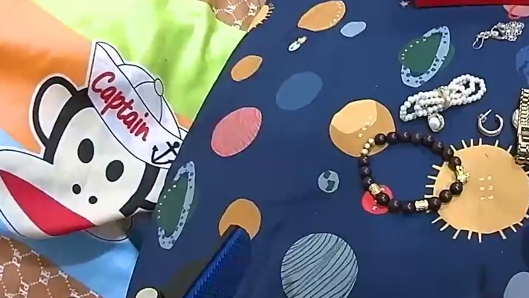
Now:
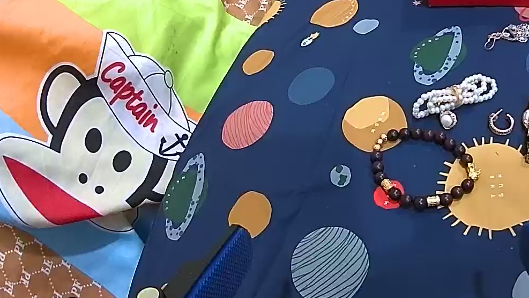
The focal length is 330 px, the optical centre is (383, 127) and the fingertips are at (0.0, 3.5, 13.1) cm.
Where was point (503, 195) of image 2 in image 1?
[492, 197]
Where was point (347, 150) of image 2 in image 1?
[335, 155]
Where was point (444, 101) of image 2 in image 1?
[432, 103]
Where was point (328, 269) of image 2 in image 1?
[317, 275]
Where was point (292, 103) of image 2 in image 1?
[281, 109]
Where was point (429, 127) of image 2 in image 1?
[416, 130]
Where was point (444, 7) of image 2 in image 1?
[432, 7]
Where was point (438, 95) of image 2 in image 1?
[425, 97]
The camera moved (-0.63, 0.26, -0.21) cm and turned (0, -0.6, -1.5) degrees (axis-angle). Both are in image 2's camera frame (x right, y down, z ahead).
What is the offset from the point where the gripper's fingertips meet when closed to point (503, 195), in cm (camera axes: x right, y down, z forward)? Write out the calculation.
Same point in image 1: (492, 197)
Lens distortion: small
Corrected for the turn = (492, 197) rotated by (0, 0.6, 1.5) degrees = (494, 200)
Shift in x = 494 - 503 = -9 px, too small to triangulate
Depth by eye ≈ 18.9 cm
Right of the camera ≈ 7.3 cm
Down from the camera ≈ 4.1 cm
Offset = (right, down, depth) - fingertips = (7.3, 4.1, 18.9) - (0.0, 3.5, 13.1) = (7.3, 0.6, 5.8) cm
Between the fingers? no
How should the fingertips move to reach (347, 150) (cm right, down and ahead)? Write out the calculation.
Same point in image 1: (335, 155)
Lens distortion: small
Corrected for the turn = (335, 155) rotated by (0, 0.6, 1.5) degrees = (338, 154)
Shift in x = 338 - 347 = -9 px, too small to triangulate
Depth by eye ≈ 22.4 cm
Right of the camera = (x - centre x) * depth / focal length = (347 - 383) * 22.4 / 330 = -2.4 cm
Down from the camera = (y - centre y) * depth / focal length = (150 - 127) * 22.4 / 330 = 1.6 cm
Offset = (right, down, depth) - fingertips = (-2.4, 1.6, 22.4) - (0.0, 3.5, 13.1) = (-2.4, -1.9, 9.3) cm
Between the fingers? no
